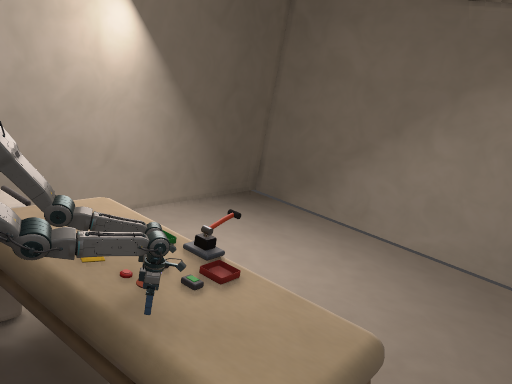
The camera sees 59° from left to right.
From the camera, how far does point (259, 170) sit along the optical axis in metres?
6.382

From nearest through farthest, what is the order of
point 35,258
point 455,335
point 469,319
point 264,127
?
point 35,258 → point 455,335 → point 469,319 → point 264,127

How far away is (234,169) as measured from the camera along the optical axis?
19.508 ft

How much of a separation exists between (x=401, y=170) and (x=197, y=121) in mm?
2403

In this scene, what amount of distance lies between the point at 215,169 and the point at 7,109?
2614 millimetres

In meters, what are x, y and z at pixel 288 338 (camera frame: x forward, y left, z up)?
(1.696, -0.123, -0.553)

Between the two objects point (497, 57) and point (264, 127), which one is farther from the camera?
point (264, 127)

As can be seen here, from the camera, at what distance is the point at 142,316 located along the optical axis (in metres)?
1.658

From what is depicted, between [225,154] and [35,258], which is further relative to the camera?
[225,154]

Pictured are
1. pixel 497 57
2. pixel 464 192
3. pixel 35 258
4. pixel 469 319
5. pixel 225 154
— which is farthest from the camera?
pixel 225 154

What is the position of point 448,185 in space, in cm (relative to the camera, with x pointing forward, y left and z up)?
(486.8, -208.4, 7.0)

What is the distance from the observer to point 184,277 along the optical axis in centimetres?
194.6

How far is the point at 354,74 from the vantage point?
17.667 feet

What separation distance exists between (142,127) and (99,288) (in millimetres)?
2985

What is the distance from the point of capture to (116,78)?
13.565 ft

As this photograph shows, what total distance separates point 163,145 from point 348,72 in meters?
2.387

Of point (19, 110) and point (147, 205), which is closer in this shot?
point (19, 110)

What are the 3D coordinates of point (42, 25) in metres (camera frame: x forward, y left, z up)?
(3.481, 1.653, 1.289)

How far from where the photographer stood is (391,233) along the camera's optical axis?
530.7 cm

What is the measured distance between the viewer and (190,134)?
510.6 centimetres

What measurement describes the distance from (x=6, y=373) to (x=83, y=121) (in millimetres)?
2371

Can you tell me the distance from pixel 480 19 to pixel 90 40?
376.0cm

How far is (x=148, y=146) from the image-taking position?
467.6 centimetres
